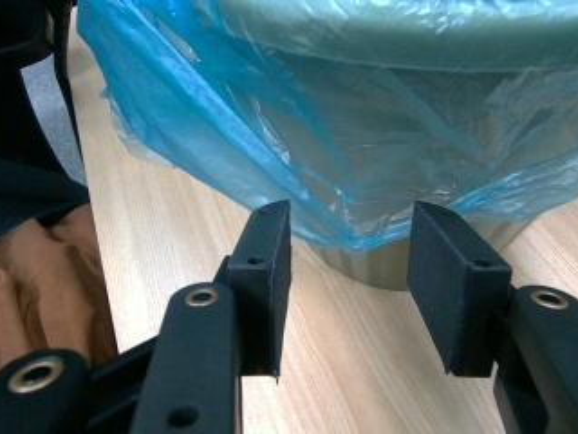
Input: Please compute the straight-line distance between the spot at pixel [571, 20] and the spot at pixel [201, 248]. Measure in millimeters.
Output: Approx. 254mm.
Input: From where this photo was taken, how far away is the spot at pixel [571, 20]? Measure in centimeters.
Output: Approx. 5.9cm.
